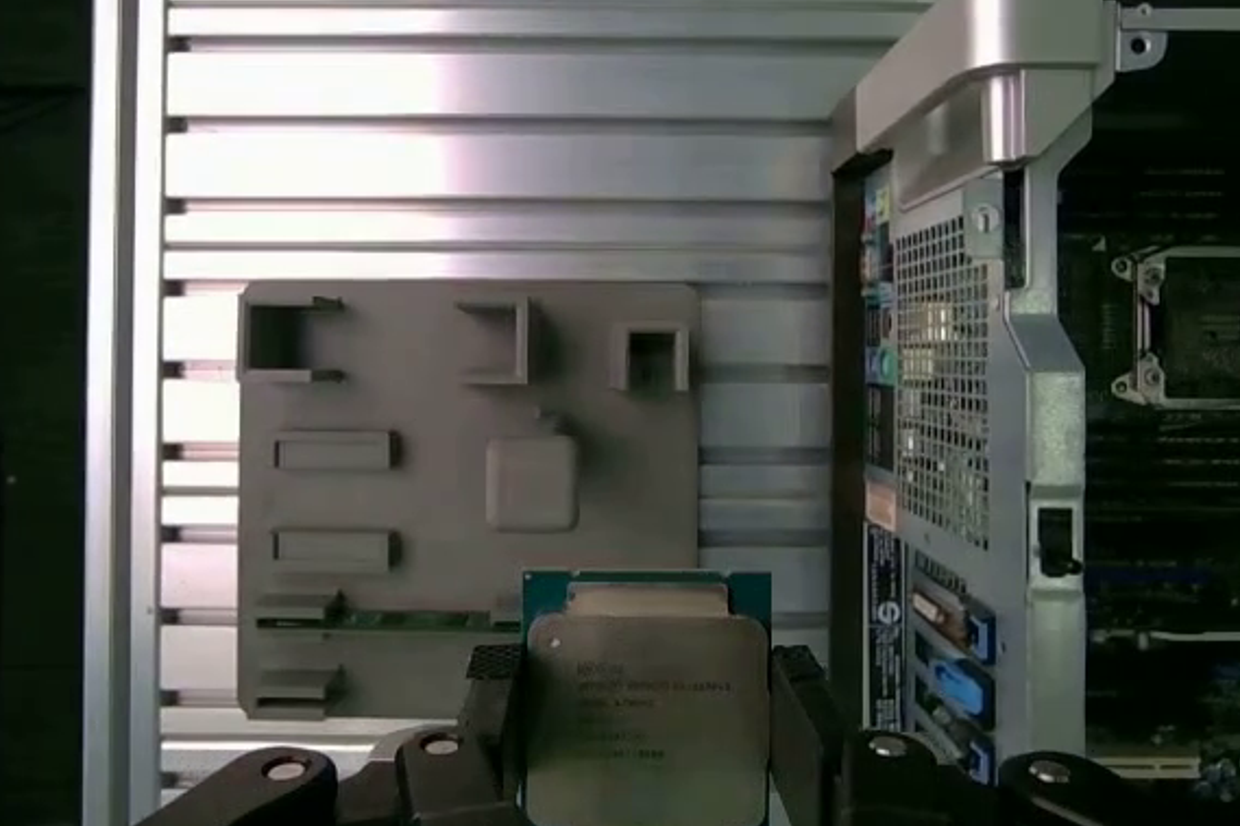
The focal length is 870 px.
(1) Any idea how wide the square seat is?
Solution: 2.8 cm
(2) Roughly how far is the cpu at (x=637, y=715) from the grey fixture block at (x=465, y=460) in the actual scene?
Solution: 26.9 cm
(3) Depth reading at the square seat?
Solution: 27.1 cm
(4) How far away does the grey fixture block sit from the point where this was shot?
Solution: 41.0 cm
